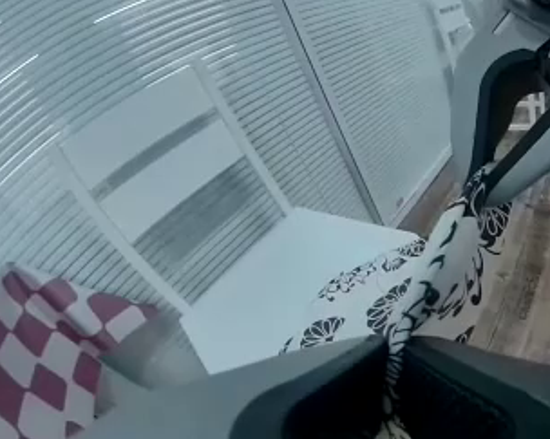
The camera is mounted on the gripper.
Question: Please report the distance between the lens and the cushion at [438, 273]. In metres, please. No need to be exact.
Answer: 0.10

Question: If I'm looking through this camera, how far away is the spot at [147, 103], in metres? No need to be exact.
Answer: 0.57

Question: Distance of the spot at [480, 62] from camera < 0.2 m?
Answer: yes

Question: what depth is the spot at [364, 40] at
In metres, please. No need to be exact.
Answer: 0.85

Question: Identify whichever of the spot at [322, 197] and the spot at [451, 407] lies farther from the camera.
Answer: spot at [322, 197]

Question: Quick one: depth of the spot at [203, 123], in metres? No need to be exact.
Answer: 0.63

Question: Please tell me the depth of the spot at [236, 38] as seen from the camera. In metres, please. No need to be exact.
Answer: 0.69

